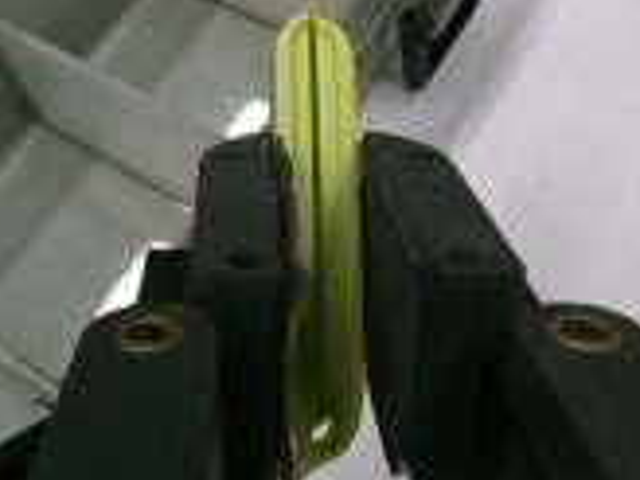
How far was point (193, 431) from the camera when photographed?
6.1 cm

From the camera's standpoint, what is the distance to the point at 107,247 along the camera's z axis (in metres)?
0.179

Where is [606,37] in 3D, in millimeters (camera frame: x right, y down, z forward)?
(64, -46, 194)

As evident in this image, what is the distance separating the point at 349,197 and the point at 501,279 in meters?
0.023

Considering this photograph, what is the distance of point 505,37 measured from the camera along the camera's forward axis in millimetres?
195

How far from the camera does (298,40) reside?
97mm

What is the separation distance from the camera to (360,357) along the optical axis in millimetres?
94

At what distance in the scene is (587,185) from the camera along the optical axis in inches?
7.08

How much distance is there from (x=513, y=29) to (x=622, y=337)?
0.135 m

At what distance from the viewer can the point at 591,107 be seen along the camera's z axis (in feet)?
0.613

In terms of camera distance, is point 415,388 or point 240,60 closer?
point 415,388

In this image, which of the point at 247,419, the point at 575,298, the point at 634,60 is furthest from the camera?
the point at 634,60

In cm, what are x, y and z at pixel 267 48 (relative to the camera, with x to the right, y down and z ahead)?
(-1.3, -4.5, 19.6)

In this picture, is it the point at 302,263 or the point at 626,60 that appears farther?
the point at 626,60

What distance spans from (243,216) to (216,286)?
0.011 meters

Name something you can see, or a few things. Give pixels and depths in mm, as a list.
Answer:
- thin green clip (321, 154): 94 mm

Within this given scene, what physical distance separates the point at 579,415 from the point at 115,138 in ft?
0.419

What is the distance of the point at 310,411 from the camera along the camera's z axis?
0.093 metres
